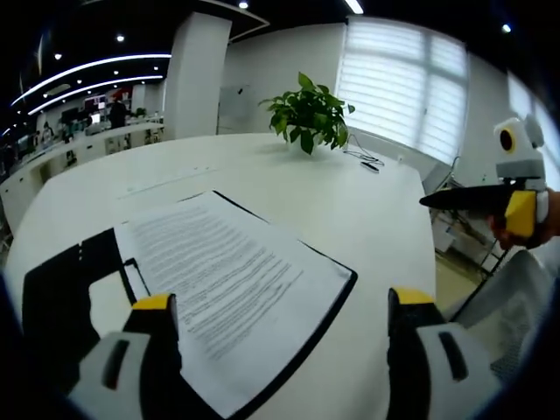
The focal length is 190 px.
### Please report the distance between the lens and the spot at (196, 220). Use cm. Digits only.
26.0

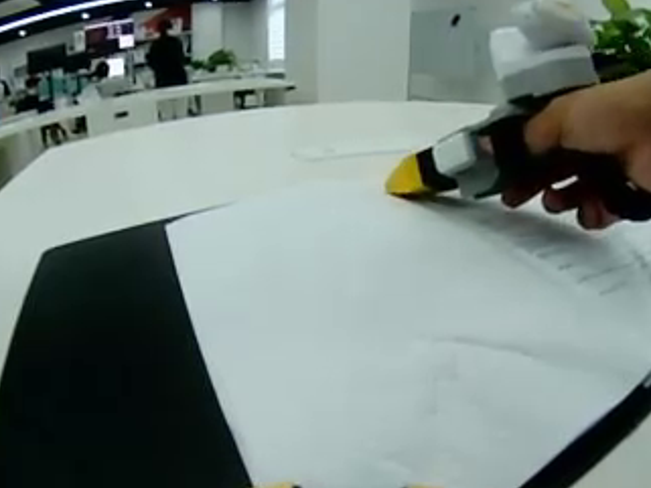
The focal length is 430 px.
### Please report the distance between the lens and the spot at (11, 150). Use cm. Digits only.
249.5

